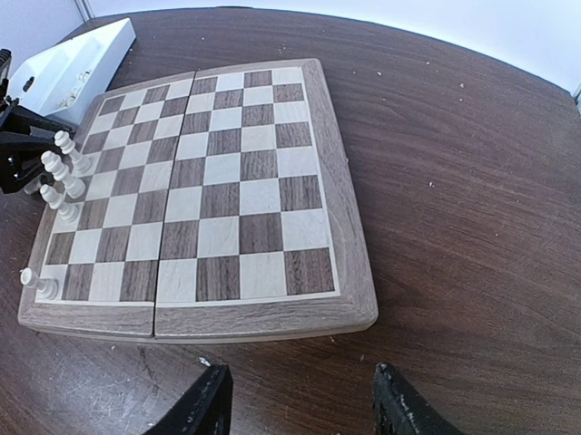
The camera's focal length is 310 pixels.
Checking: how far is the spot at (274, 148) from the spot at (366, 55)? I need it in cm. -> 23.0 cm
Is the spot at (366, 55) at a shallower depth than the spot at (142, 272)? True or false? -> false
Is the spot at (124, 291) more remote from the camera than the spot at (274, 148)? True or false? -> false
depth from camera for the spot at (83, 380)
I need it in cm. -> 17.6 cm
How far is the spot at (109, 335) from the spot at (492, 389)? I need it in cm. -> 27.4 cm
